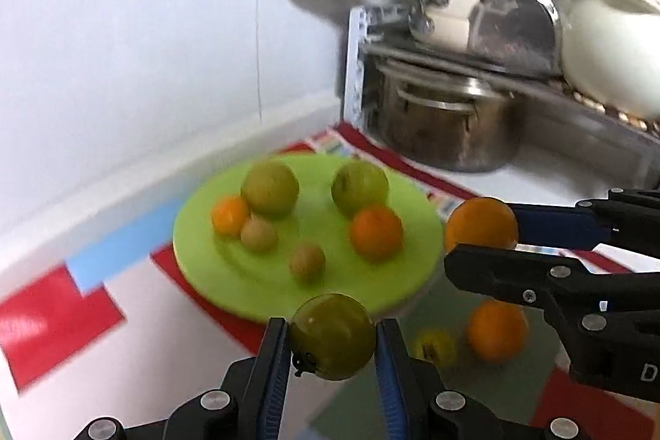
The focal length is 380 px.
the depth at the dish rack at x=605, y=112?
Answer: About 28.7 centimeters from the camera.
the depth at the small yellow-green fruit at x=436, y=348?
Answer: About 21.1 centimeters from the camera.
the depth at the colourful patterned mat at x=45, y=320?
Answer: About 22.5 centimeters from the camera.
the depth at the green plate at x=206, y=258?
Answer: About 27.7 centimeters from the camera.
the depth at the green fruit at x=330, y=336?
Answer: About 11.0 centimeters from the camera.
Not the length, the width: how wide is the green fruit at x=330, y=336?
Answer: It measures about 2.7 centimeters.
